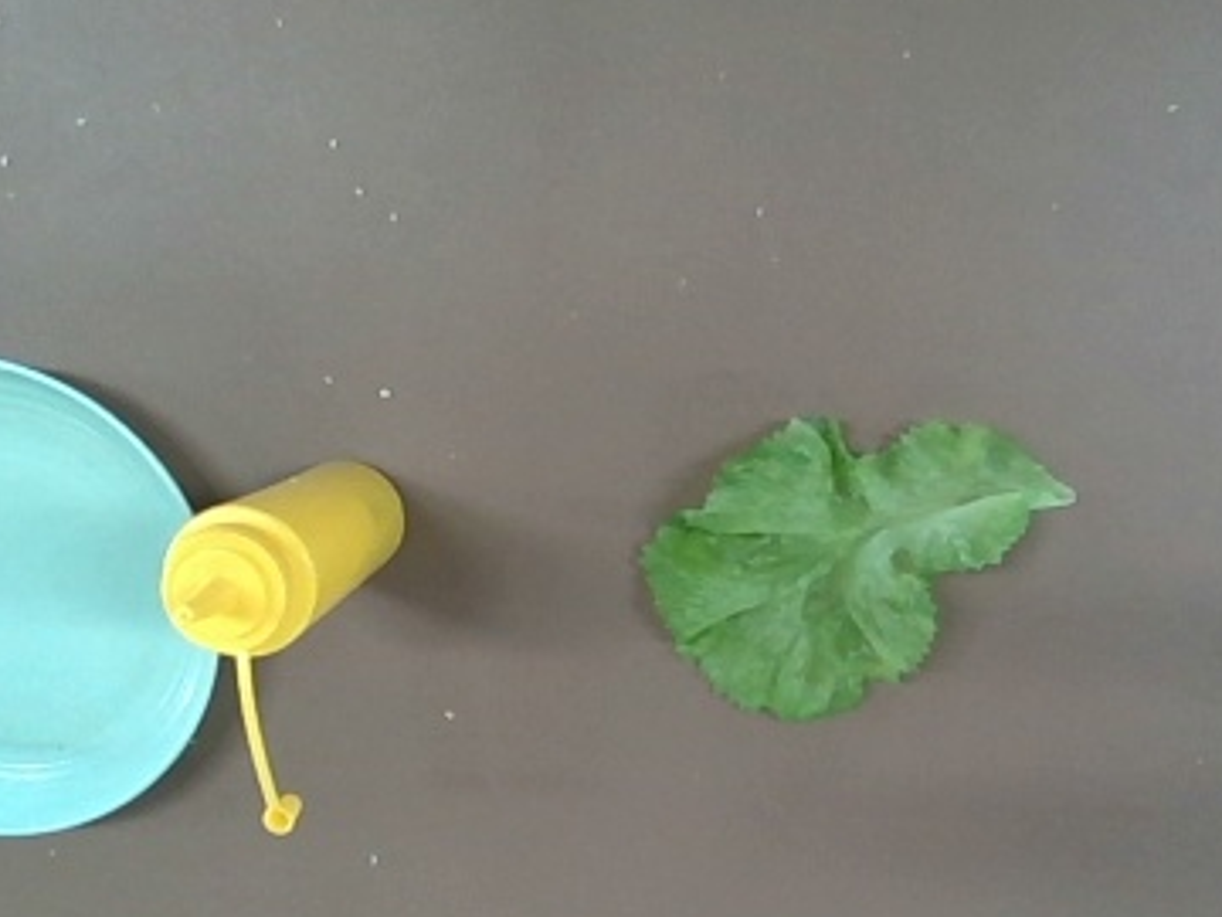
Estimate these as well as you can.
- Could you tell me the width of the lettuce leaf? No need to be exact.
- 14 centimetres
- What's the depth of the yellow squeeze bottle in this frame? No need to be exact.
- 39 centimetres
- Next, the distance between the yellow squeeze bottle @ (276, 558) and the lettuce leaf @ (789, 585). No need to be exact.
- 22 centimetres
